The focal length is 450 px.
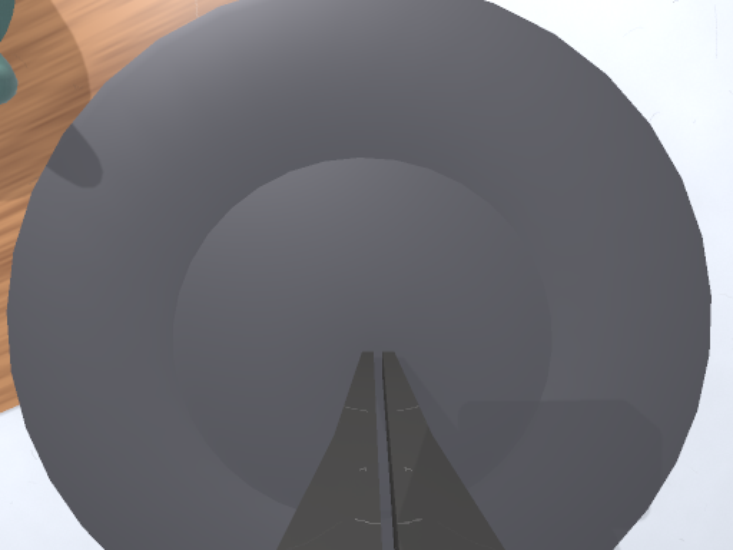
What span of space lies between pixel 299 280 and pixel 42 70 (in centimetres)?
11.5

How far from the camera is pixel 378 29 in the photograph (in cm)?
14.5

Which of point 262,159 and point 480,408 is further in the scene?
point 480,408

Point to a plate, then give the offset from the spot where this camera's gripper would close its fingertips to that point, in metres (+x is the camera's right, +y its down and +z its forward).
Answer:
[340,242], offset (-0.014, -0.043, 0.002)

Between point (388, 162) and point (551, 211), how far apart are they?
60 mm

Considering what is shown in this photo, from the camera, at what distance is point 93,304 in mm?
162

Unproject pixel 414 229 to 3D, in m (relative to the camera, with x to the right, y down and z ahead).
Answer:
(0.018, -0.016, 0.166)

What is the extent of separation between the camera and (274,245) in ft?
0.545

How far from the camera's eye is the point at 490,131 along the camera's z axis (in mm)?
154

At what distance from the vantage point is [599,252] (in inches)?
6.39

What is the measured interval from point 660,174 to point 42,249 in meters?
0.212

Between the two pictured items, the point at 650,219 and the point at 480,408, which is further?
the point at 480,408

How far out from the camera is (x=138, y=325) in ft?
0.547

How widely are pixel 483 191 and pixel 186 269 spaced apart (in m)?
0.112

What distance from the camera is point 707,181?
0.171 metres

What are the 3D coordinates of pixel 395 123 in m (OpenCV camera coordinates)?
(0.010, -0.052, 0.156)

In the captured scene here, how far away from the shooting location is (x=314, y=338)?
173mm
